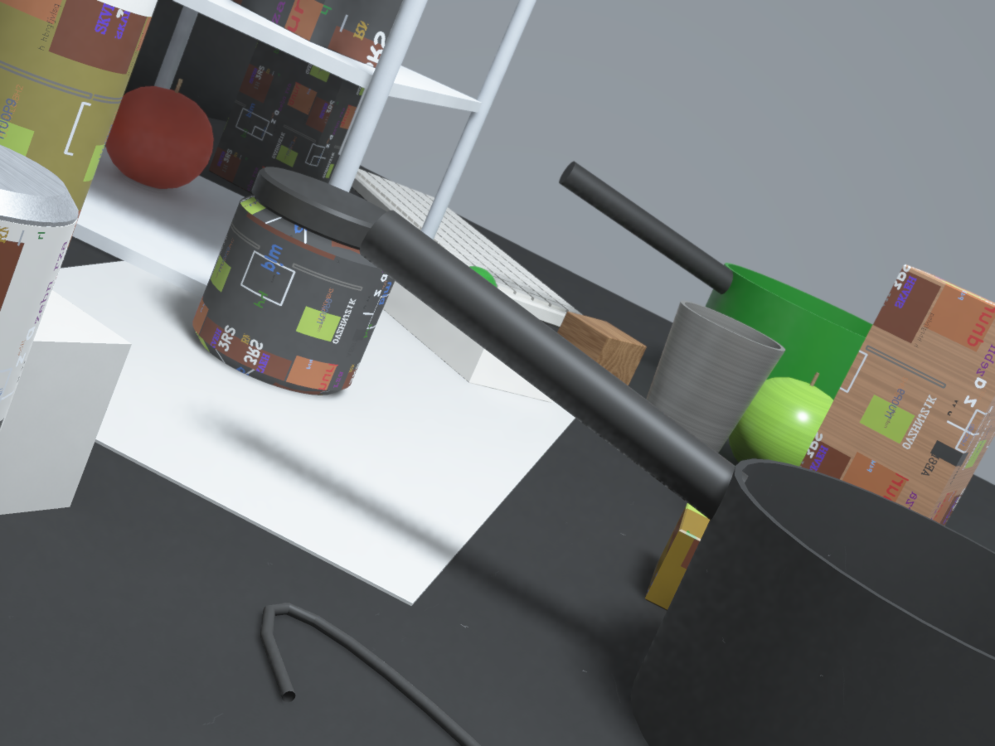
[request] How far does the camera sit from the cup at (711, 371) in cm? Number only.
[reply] 82.4
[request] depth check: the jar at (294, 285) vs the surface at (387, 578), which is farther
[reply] jar at (294, 285)
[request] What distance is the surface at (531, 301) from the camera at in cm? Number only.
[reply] 115.8
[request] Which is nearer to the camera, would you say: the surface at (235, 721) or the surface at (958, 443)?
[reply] surface at (235, 721)
